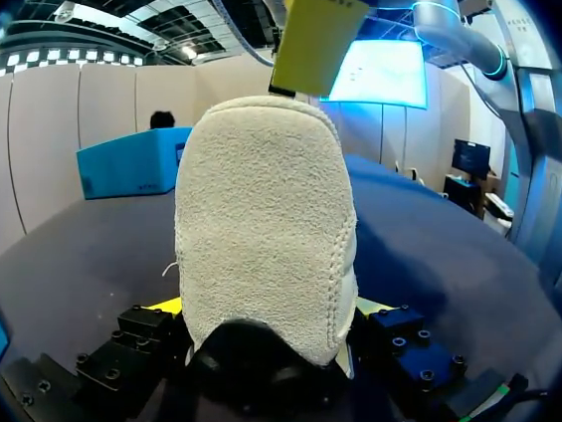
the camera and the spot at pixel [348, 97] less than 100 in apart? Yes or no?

yes

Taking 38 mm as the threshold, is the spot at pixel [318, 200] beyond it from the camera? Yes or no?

yes

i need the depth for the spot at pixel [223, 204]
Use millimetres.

It's about 63 mm away.

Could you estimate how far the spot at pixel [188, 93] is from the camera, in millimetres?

Its depth is about 2236 mm.

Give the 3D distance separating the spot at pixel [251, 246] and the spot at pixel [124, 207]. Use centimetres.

Around 40.0 cm, point to point.

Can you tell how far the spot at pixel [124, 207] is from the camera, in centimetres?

The depth is 33.0 cm.

